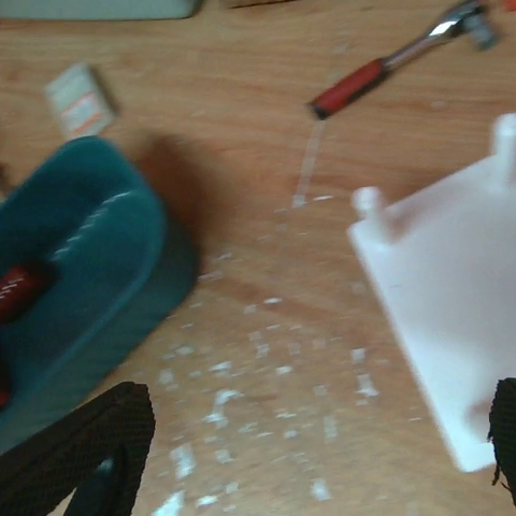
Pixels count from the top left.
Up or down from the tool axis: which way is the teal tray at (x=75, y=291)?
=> down
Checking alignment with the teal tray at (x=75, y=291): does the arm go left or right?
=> left
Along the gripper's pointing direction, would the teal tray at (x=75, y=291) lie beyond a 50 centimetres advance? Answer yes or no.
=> no
